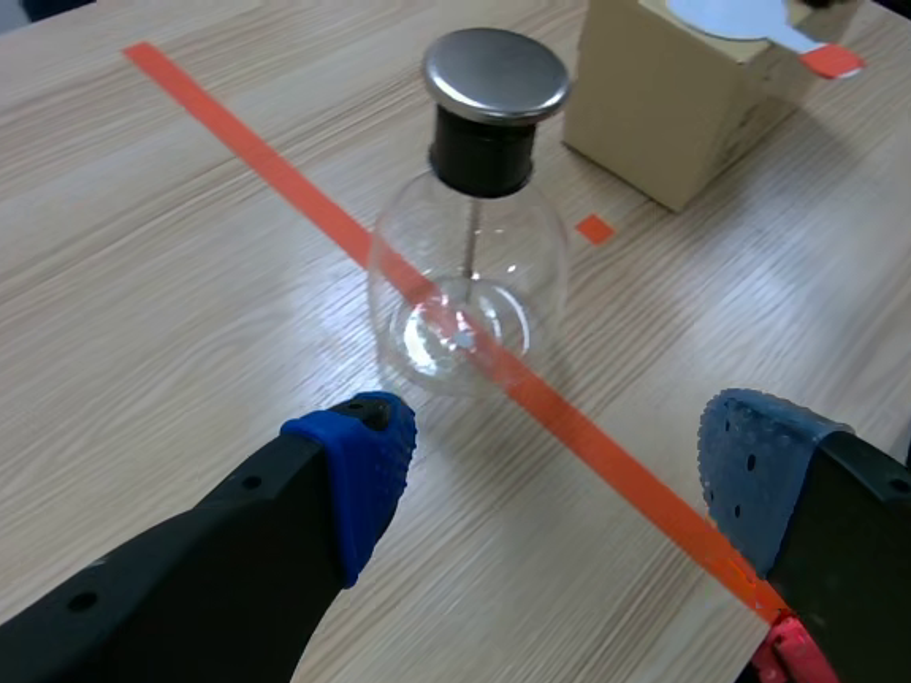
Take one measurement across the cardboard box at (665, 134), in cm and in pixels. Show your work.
True size ≈ 9.8 cm
Endpoints: (643, 190), (706, 34)
Size in pixels = √((706 − 643)² + (190 − 34)²) = 168 px
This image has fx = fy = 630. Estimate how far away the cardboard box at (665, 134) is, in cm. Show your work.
Depth = focal length × true size ÷ size in pixels = 630 × 9.8 ÷ 168 = 36.8 cm
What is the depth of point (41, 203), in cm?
35.0
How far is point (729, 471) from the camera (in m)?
0.126
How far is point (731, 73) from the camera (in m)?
0.320
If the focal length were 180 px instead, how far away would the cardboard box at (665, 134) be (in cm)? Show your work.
Depth = focal length × true size ÷ size in pixels = 180 × 9.8 ÷ 168 = 10.5 cm
